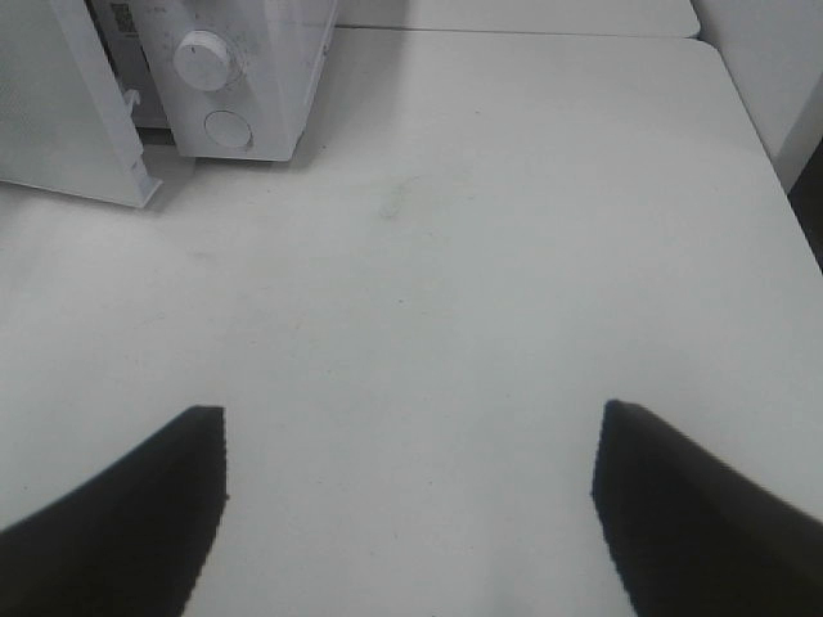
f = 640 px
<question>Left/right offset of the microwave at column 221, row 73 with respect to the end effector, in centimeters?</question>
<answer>12.2cm left.</answer>
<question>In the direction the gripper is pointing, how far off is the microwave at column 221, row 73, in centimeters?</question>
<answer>That'd be 36.5cm.</answer>
